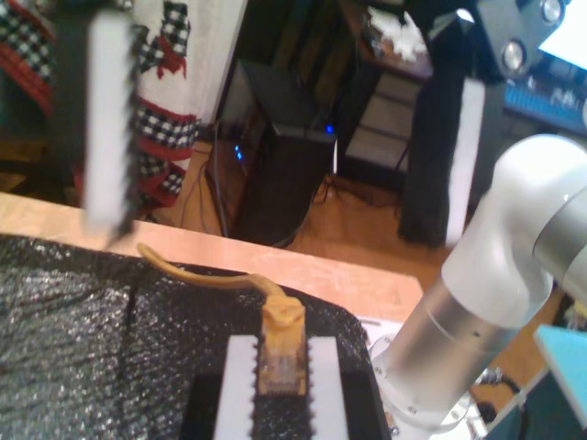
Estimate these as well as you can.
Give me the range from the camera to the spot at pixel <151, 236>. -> 69.1 centimetres
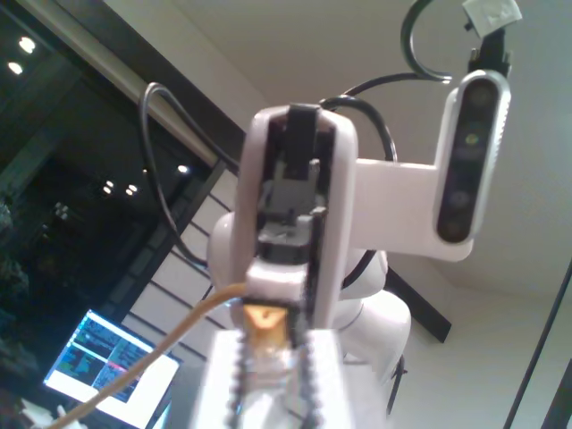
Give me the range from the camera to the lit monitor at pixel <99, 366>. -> 214.8 centimetres
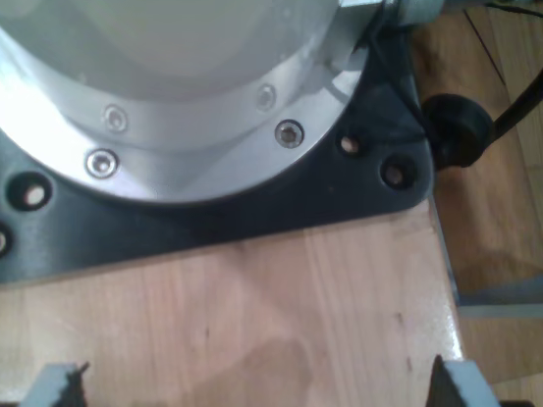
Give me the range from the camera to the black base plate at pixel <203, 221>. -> 16.5 centimetres
